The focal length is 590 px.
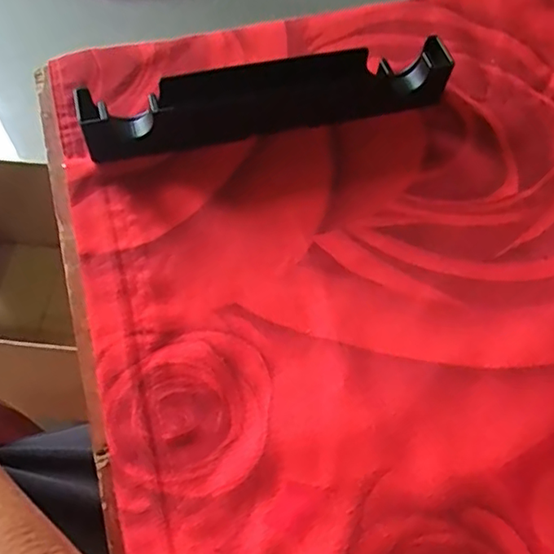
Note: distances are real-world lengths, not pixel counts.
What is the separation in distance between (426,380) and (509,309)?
2.26 inches

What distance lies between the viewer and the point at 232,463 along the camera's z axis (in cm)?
24.0

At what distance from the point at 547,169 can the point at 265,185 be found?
6.04 inches

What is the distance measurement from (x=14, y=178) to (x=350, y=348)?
1.994ft

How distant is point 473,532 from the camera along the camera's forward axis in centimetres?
23.0

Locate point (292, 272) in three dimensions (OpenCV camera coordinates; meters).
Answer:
(0.008, -0.002, 0.284)

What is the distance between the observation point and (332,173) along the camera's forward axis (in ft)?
1.034

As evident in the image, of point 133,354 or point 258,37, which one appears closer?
point 133,354

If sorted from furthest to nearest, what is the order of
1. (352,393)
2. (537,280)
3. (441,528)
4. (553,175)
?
1. (553,175)
2. (537,280)
3. (352,393)
4. (441,528)

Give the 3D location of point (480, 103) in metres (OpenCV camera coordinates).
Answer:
(0.118, -0.101, 0.344)

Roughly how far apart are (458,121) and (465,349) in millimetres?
141

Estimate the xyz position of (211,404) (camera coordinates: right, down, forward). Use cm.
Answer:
(-2.8, 5.4, 25.2)

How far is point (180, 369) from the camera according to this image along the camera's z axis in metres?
0.259

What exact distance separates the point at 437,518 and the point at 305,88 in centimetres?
21.9

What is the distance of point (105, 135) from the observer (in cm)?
29.4

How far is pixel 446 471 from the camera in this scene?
238 millimetres

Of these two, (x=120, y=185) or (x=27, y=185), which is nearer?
(x=120, y=185)

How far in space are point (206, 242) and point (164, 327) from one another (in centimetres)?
4.9

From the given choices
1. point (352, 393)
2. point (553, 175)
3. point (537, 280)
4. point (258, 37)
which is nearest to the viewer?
point (352, 393)

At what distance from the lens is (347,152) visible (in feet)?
1.060

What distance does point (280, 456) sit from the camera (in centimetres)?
23.9

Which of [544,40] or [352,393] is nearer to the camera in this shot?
[352,393]

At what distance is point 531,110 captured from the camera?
0.343 meters
